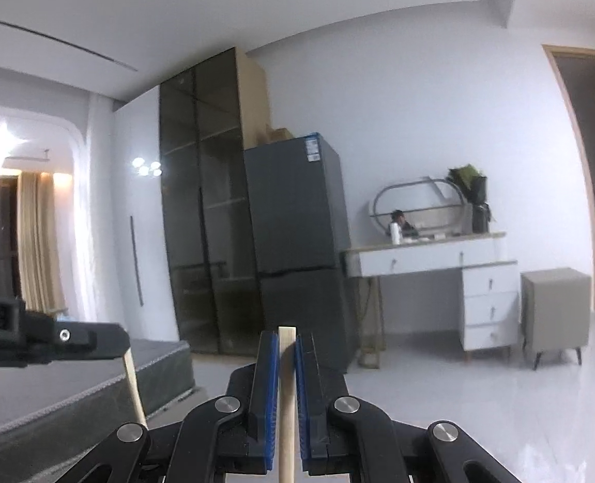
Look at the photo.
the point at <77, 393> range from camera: 668 mm
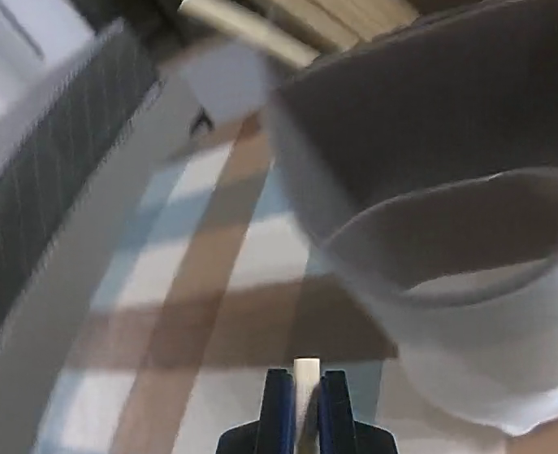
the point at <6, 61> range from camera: 2393 mm
